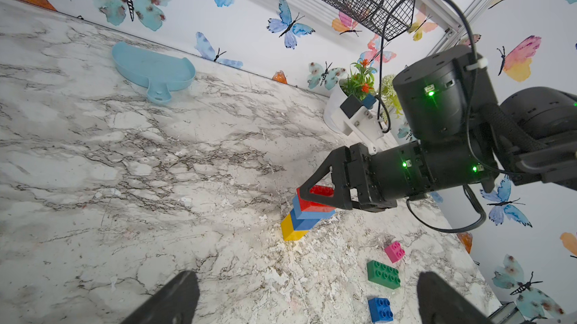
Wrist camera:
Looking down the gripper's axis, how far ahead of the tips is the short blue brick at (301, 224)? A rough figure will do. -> roughly 192mm
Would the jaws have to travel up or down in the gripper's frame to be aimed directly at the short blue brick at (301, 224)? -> down
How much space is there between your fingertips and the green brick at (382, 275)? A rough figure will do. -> roughly 403mm
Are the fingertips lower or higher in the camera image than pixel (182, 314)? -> higher
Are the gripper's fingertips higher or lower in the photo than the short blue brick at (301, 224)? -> lower
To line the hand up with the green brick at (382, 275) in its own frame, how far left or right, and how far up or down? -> right by 147mm, down by 302mm
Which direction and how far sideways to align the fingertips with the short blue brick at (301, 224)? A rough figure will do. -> left by 5mm
